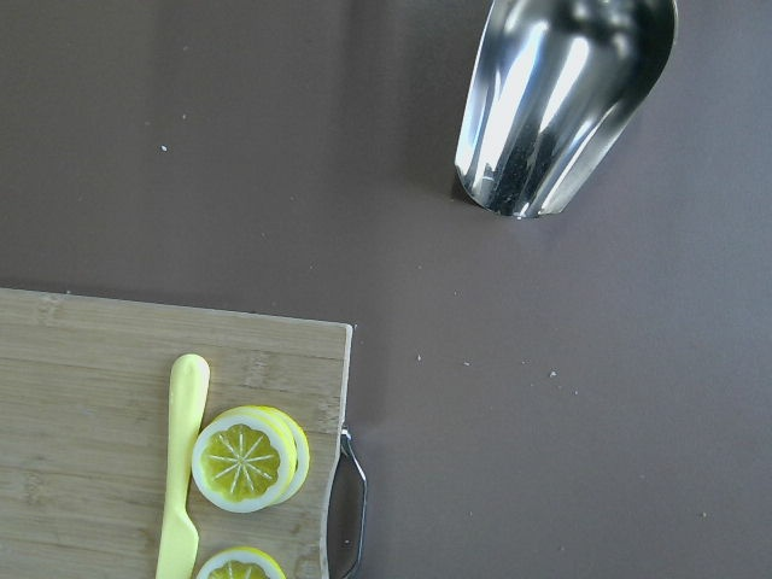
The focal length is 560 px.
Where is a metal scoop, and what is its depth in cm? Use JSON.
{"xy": [563, 72], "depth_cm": 30.6}
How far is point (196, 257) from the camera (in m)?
0.347
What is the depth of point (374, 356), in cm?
34.0
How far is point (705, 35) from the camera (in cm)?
32.3
